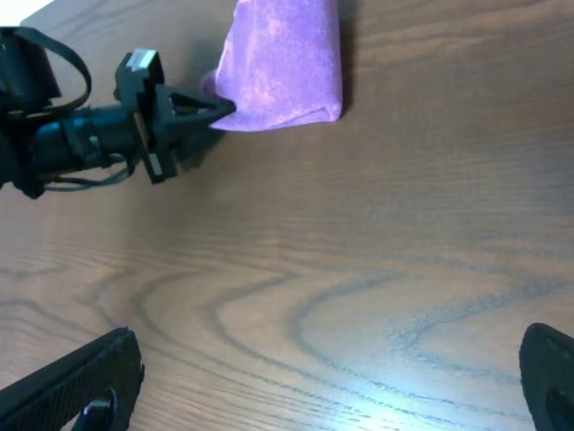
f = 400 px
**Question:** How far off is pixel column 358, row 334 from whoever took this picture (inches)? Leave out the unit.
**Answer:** 11.3

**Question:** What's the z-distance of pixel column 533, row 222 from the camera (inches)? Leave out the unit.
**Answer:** 9.3

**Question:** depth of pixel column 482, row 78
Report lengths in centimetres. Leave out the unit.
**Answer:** 27.6

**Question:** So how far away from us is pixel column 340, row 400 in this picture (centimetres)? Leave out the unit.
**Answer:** 28.5

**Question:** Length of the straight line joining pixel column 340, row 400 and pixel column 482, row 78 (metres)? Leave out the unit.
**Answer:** 0.258

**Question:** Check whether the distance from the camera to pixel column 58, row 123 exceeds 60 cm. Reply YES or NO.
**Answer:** NO.

